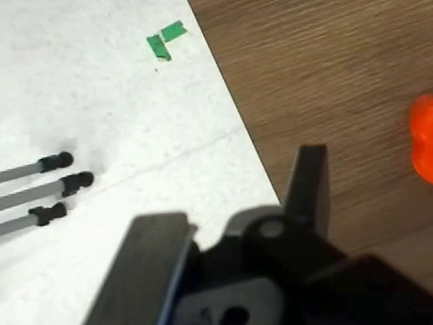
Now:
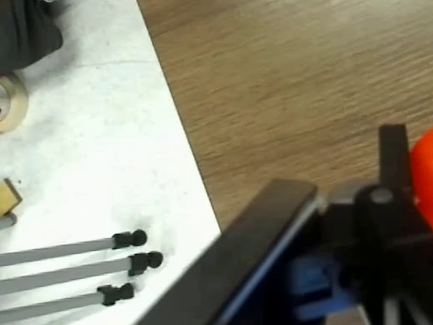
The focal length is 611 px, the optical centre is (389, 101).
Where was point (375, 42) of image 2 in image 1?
[393, 36]
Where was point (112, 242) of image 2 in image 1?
[39, 167]
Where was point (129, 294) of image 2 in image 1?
[62, 213]
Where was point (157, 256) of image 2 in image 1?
[88, 175]
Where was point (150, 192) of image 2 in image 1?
[72, 115]
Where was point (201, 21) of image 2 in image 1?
[247, 19]
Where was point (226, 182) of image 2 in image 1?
[272, 144]
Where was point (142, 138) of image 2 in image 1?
[58, 63]
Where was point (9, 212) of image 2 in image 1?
out of view
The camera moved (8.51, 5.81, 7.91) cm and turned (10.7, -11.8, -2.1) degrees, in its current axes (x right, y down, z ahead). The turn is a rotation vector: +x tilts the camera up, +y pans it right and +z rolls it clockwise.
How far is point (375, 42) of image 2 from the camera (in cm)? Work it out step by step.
Match in image 1: (393, 36)
Lens distortion: small
With the camera's turn undone = (393, 36) rotated by (-10.7, 11.8, 2.1) degrees = (521, 153)
Shift in x = 521 - 375 = 146 px
Pixels from centre = 521 - 389 = 132 px
Depth = (focal length * move right - pixels from centre * move ahead) / shift = (611 * 8.51 - 132 * 7.91) / 146 = (5199.61 - 1044.12) / 146 = 4155.49 / 146 = 28.5 cm
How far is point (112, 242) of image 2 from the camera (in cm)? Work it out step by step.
Match in image 1: (39, 167)
Lens distortion: small
With the camera's turn undone = (39, 167) rotated by (-10.7, 11.8, 2.1) degrees = (178, 265)
Shift in x = 178 - 112 = 66 px
Pixels from centre = 178 - 389 = -211 px
Depth = (focal length * move right - pixels from centre * move ahead) / shift = (611 * 8.51 - (-211) * 7.91) / 66 = (5199.61 - (-1669.01)) / 66 = 6868.62 / 66 = 104.1 cm
